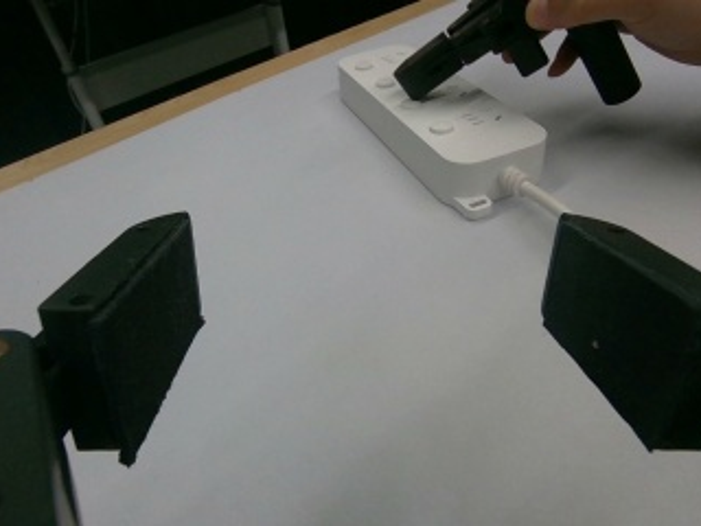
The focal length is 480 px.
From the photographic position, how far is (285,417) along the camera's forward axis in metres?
0.199

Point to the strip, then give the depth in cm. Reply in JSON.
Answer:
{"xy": [454, 126], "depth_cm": 30.3}

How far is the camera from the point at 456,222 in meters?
0.282

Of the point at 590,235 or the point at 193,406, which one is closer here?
the point at 590,235

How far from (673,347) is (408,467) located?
0.405 feet

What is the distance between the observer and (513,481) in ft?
0.559

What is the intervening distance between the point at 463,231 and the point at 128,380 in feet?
0.747

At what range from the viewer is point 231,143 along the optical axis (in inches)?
15.29

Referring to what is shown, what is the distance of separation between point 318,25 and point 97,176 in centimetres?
169.6

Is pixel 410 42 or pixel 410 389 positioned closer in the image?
pixel 410 389

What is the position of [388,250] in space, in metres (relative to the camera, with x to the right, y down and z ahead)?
(0.021, -0.007, 0.270)

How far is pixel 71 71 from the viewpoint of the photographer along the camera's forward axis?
1.439 m

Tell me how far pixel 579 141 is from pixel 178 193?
286mm

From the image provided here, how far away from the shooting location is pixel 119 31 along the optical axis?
153.3 centimetres

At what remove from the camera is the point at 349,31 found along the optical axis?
0.593 meters

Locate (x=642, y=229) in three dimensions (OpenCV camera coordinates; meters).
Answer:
(0.158, -0.018, 0.260)

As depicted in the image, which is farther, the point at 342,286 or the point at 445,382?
the point at 342,286

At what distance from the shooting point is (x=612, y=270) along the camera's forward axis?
88 millimetres
